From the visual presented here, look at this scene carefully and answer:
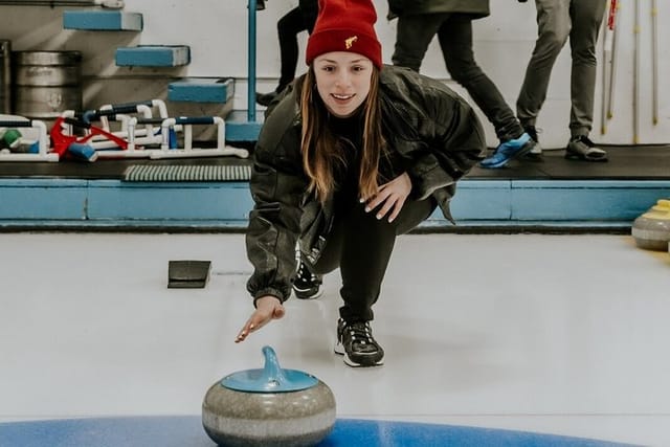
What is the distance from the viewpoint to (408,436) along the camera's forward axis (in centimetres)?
329

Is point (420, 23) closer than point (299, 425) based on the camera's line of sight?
No

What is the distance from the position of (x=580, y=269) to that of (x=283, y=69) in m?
2.97

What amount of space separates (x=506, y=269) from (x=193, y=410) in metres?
2.49

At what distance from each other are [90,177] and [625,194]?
7.77 ft

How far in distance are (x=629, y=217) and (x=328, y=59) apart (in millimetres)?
3618

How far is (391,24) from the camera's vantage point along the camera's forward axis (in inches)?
358

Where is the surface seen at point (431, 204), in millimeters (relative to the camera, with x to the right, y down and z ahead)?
(264, -51, 4291)

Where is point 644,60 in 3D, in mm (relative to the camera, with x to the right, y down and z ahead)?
(1806, -953, 9176)

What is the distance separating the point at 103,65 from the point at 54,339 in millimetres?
4947

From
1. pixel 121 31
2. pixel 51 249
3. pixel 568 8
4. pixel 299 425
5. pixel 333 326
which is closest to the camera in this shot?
pixel 299 425

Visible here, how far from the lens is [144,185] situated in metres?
6.92

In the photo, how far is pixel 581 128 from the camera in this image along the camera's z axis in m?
7.97

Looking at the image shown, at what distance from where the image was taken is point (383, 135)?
12.9 feet

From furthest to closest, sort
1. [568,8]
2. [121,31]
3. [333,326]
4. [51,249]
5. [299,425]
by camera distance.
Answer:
[121,31] → [568,8] → [51,249] → [333,326] → [299,425]

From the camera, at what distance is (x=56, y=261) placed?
19.5ft

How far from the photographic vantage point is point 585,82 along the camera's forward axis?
7.83 meters

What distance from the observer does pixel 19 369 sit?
4.04 metres

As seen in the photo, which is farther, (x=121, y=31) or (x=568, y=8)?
(x=121, y=31)

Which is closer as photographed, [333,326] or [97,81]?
[333,326]

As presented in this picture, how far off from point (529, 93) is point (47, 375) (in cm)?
438

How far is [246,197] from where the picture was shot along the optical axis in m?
6.93

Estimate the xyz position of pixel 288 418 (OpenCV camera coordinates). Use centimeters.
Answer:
(-9, 38, 303)
